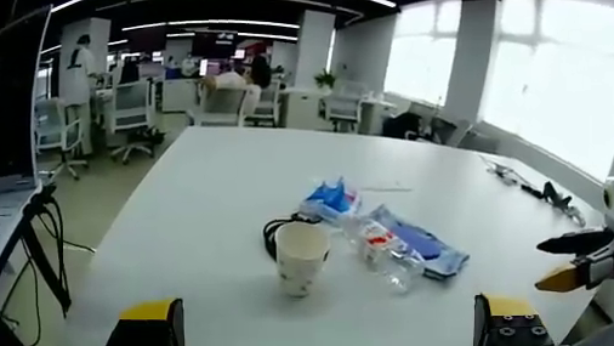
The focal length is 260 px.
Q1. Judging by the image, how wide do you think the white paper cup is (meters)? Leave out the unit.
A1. 0.06

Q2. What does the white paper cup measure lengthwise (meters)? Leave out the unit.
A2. 0.10

